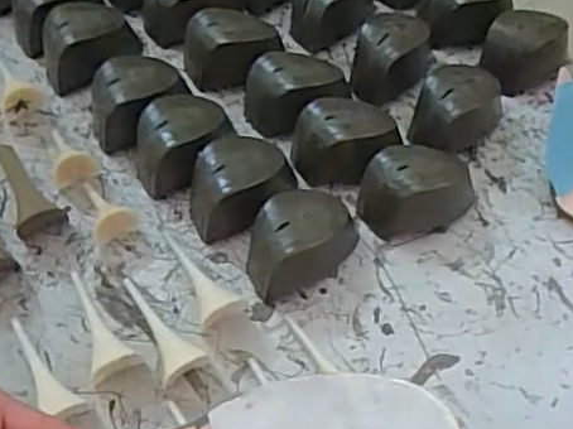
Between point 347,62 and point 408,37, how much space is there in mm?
106

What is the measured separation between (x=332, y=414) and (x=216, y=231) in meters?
0.381

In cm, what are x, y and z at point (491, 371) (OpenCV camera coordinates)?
(17.3, 13.2, 59.7)

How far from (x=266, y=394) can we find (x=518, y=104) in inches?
22.60

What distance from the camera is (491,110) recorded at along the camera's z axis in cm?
72.0

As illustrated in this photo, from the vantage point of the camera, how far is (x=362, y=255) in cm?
67.9

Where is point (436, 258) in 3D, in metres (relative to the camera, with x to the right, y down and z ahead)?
(0.140, 0.041, 0.673)

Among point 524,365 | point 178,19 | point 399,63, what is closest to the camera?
point 524,365

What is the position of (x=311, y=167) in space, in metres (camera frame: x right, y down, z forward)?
(0.025, -0.046, 0.719)

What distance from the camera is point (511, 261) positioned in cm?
66.6

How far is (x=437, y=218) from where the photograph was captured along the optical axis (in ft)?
2.224

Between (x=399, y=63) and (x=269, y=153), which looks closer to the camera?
(x=269, y=153)

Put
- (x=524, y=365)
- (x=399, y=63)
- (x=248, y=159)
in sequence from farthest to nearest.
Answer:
(x=399, y=63) → (x=248, y=159) → (x=524, y=365)

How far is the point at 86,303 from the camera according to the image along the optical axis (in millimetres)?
664

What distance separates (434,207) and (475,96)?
129 millimetres

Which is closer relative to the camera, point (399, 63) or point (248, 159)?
point (248, 159)

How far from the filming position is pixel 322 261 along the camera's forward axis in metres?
0.635

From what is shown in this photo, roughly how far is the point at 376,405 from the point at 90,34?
62.4 centimetres

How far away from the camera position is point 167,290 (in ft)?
2.180

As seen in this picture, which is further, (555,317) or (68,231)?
(68,231)

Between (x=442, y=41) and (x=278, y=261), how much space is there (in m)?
0.394

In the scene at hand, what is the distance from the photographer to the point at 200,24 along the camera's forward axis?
805mm

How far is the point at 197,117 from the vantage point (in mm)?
735
